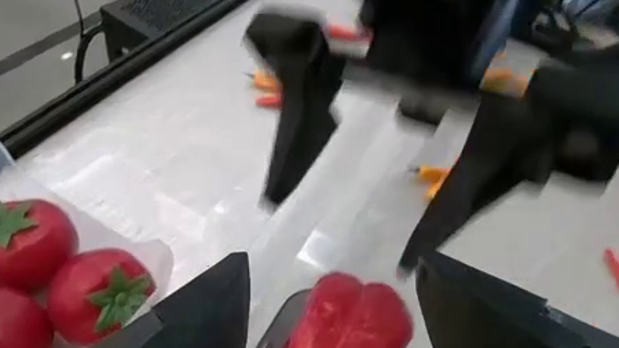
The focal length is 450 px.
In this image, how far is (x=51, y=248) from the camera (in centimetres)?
28.9

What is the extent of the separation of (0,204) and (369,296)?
255 millimetres

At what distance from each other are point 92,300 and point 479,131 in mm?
232

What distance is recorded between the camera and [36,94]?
1.592m

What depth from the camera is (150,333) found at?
0.063 m

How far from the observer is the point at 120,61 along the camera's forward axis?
494 millimetres

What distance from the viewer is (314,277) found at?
1.258 ft

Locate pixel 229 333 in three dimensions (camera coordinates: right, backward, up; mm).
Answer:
(-16, -84, -31)

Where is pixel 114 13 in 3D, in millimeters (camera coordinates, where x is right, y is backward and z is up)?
(-460, -1050, 379)

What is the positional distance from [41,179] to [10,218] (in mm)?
112

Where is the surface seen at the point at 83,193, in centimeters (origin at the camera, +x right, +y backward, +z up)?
(-20.3, -38.9, -1.7)

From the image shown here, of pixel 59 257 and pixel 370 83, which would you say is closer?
pixel 370 83

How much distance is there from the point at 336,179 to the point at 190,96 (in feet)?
0.623

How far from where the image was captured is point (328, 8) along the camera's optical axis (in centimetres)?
69.5

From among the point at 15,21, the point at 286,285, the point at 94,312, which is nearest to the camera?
the point at 94,312

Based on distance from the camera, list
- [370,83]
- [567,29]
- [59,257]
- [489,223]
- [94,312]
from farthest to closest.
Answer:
[567,29] > [489,223] > [59,257] > [94,312] > [370,83]

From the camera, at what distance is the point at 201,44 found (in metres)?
0.571

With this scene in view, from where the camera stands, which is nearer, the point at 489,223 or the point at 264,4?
the point at 489,223

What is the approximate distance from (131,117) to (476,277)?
0.439 m

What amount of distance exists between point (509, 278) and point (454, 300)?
0.386m

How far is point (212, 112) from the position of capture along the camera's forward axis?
0.492 meters

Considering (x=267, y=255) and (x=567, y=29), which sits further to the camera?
(x=567, y=29)

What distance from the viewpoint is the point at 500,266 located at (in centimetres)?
43.6
